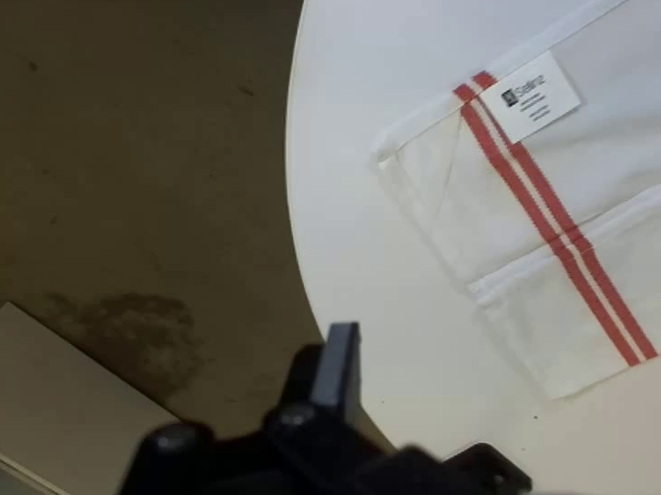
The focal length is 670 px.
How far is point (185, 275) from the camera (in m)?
1.487
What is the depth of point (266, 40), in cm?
117.1
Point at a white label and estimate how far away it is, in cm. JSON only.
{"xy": [540, 98], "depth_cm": 42.9}
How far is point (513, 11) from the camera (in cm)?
40.1
